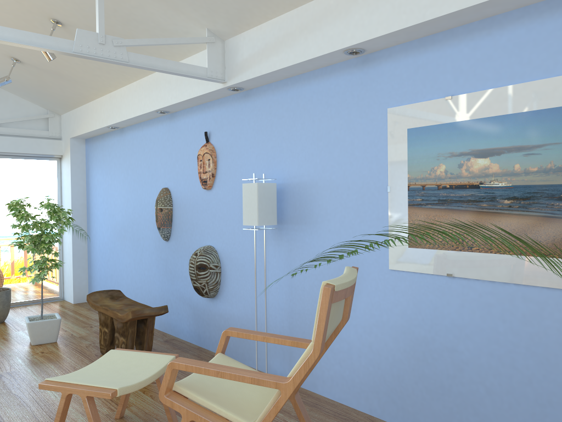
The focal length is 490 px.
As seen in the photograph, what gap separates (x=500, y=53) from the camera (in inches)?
92.1

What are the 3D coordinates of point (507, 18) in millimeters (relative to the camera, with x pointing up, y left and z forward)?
(912, -1076, 2313)

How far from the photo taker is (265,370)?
3753mm

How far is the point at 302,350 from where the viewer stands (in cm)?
344

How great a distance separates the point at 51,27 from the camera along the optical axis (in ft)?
14.0

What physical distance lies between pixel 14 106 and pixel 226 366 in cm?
570

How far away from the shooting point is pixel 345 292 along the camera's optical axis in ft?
6.96

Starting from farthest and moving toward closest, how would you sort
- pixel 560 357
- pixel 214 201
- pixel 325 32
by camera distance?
pixel 214 201
pixel 325 32
pixel 560 357

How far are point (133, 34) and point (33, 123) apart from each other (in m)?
3.28

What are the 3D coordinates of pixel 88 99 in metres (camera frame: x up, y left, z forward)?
(1.33, 2.29, 5.78)

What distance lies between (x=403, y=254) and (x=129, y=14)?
272 cm

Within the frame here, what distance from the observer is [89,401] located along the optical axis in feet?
7.74

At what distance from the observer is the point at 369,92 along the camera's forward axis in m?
2.94

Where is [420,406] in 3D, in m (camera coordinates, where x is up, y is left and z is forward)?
(-1.09, -0.78, 2.72)

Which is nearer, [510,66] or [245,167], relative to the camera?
[510,66]

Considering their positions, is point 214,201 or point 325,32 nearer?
point 325,32

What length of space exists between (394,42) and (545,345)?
1740 millimetres

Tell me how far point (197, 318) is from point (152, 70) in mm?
2272

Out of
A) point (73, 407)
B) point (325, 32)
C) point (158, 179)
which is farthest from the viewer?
point (158, 179)

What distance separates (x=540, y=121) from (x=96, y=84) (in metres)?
4.52

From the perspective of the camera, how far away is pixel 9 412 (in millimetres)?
3097

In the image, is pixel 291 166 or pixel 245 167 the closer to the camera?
pixel 291 166

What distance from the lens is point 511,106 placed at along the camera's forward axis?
2.30 metres
